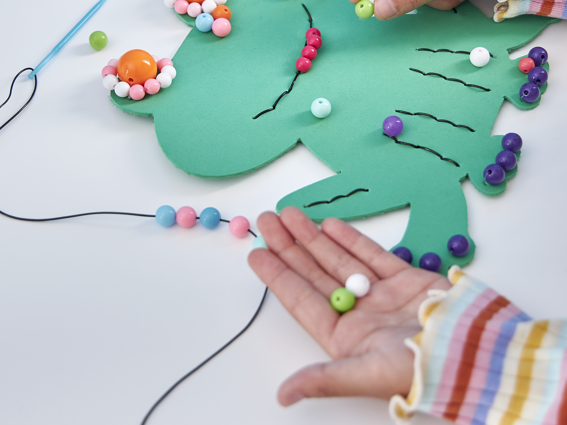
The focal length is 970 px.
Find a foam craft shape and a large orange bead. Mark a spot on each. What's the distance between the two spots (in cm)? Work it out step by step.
Foam craft shape: at (353, 95), depth ~ 62.2 cm
Large orange bead: at (136, 67), depth ~ 62.3 cm
Gap in the image plane ~ 14.1 cm
Depth gap = 62.3 - 62.2 = 0.1 cm
Total distance = sqrt(gap in the image plane**2 + depth gap**2) = sqrt(14.1**2 + 0.1**2) = 14.1 cm
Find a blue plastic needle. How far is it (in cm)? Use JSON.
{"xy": [67, 38], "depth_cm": 66.7}
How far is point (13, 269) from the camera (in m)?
0.56
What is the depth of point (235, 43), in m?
0.66
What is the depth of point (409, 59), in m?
0.64
